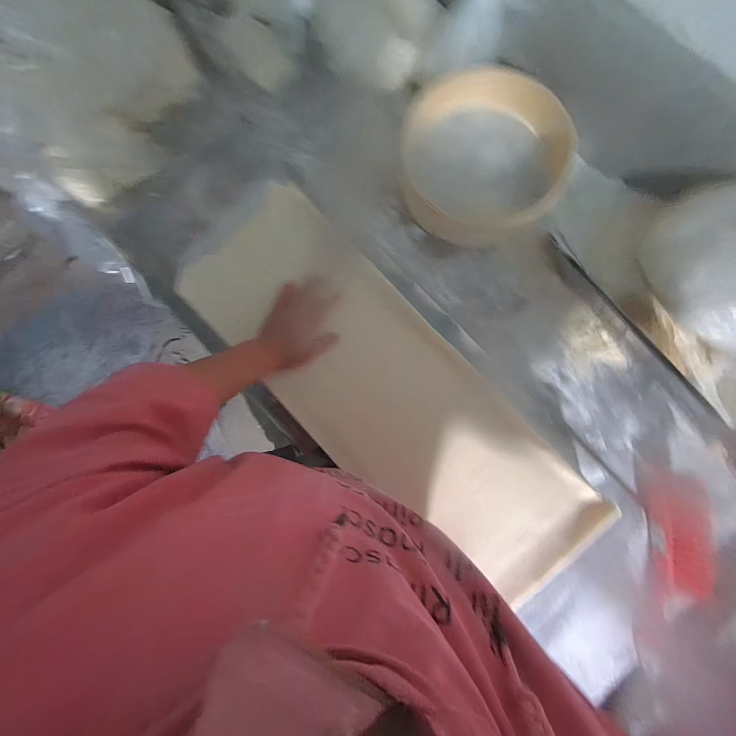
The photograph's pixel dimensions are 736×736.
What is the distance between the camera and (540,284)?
0.586 metres

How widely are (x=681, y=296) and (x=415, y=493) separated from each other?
53.3 cm

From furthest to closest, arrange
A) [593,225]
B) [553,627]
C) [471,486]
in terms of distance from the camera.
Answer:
[593,225] > [553,627] > [471,486]

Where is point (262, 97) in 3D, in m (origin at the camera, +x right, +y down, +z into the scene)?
(-0.221, -0.566, 0.649)

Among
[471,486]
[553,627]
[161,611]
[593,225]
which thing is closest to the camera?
[161,611]

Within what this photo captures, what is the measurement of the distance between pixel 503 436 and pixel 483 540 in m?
0.155

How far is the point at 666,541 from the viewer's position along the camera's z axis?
1.648ft

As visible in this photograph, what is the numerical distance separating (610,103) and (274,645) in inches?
35.35

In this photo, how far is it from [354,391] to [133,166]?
648 mm

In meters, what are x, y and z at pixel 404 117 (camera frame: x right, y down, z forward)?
(0.069, -0.473, 0.585)

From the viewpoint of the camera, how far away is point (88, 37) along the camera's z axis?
0.586 meters

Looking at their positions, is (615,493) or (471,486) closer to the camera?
(471,486)

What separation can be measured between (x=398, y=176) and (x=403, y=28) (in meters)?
0.278

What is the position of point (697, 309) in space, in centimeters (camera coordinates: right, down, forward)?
(52.5, -9.3, 49.3)

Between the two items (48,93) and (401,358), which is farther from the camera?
(48,93)

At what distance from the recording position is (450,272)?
24.20 inches

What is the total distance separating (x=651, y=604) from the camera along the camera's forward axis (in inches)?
19.90

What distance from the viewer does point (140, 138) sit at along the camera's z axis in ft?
2.081

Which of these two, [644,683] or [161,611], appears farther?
[644,683]

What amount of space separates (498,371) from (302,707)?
55.5 cm

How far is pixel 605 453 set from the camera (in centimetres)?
56.7

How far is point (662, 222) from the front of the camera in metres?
0.516

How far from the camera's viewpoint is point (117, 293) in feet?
4.926
